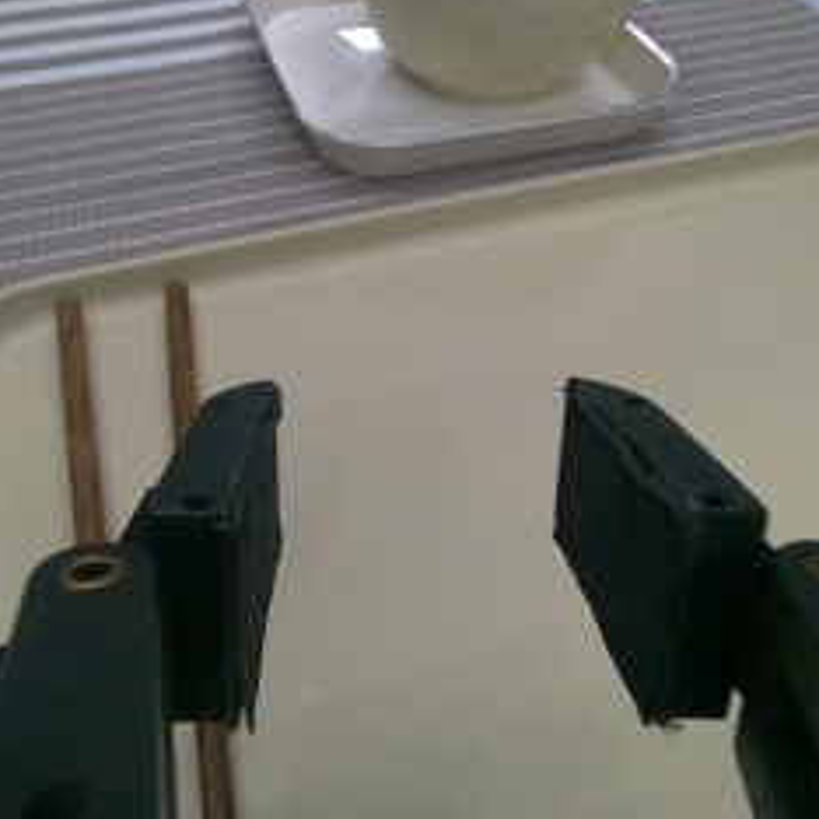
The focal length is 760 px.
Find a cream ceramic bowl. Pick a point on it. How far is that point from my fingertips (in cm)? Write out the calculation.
Where the fingertips would meet: at (410, 448), depth ≈ 11.4 cm
Cream ceramic bowl: at (495, 40), depth ≈ 26.4 cm
Forward = object depth - fingertip depth = 26.4 - 11.4 = 15.0 cm
Right of the fingertips ≈ 4.3 cm
Down from the fingertips ≈ -13.2 cm
Straight-line distance = √(forward² + right² + down²) = √(15.0² + 4.3² + (-13.2)²) = 20.4 cm
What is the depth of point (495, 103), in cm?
29.7
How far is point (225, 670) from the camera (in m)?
0.076
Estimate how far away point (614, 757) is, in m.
0.151
